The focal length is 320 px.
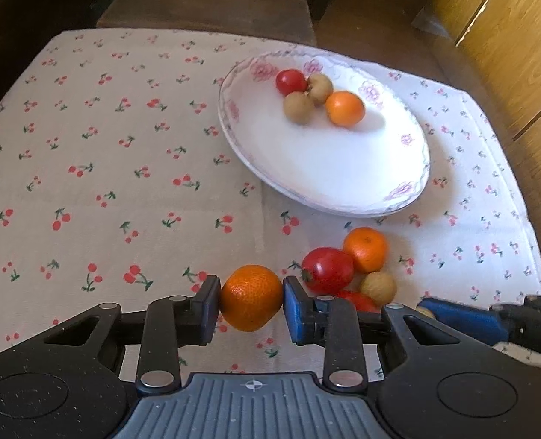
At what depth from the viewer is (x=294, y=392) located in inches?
2.31

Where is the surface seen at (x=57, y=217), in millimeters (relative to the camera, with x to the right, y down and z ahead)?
(-146, -1, 186)

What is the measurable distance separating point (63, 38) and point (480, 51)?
42.06 inches

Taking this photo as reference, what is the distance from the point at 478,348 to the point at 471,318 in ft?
0.302

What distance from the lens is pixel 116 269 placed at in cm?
18.4

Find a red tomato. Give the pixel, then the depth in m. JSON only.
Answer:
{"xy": [291, 81], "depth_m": 0.269}

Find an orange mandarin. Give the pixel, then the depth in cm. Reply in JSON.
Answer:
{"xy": [251, 298], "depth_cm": 14.1}

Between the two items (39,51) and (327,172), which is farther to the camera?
(39,51)

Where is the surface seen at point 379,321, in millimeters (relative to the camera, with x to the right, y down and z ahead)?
(35, 33, 95)

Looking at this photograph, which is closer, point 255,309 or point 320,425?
point 320,425

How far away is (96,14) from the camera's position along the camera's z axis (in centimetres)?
47.7

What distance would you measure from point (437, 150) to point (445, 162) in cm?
1.6

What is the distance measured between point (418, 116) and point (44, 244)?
0.388 m

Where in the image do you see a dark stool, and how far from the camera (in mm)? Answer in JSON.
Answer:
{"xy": [208, 10], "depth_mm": 346}

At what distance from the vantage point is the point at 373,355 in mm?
199

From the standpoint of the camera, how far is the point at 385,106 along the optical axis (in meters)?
0.294

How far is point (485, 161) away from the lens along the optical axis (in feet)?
1.081

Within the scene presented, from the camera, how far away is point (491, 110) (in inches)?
29.15

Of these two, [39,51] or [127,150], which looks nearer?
[127,150]

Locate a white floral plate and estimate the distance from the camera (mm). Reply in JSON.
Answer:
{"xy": [340, 170], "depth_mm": 259}

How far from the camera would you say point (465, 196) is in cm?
29.2
